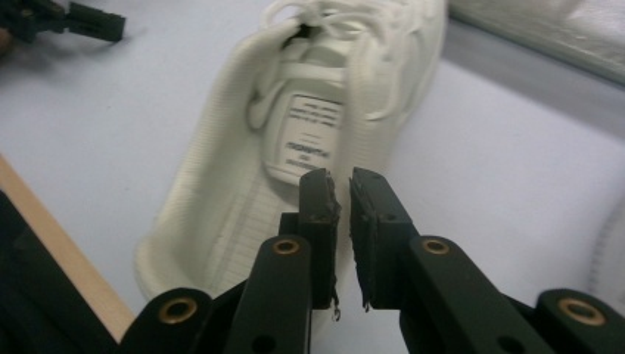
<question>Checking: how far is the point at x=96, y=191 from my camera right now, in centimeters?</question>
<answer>22.4</answer>
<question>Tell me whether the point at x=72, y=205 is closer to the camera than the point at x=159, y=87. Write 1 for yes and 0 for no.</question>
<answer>1</answer>
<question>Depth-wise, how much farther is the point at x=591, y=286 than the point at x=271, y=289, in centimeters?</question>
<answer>10.8</answer>
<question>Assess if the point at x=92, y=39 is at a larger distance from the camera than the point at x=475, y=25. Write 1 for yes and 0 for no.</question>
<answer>1</answer>
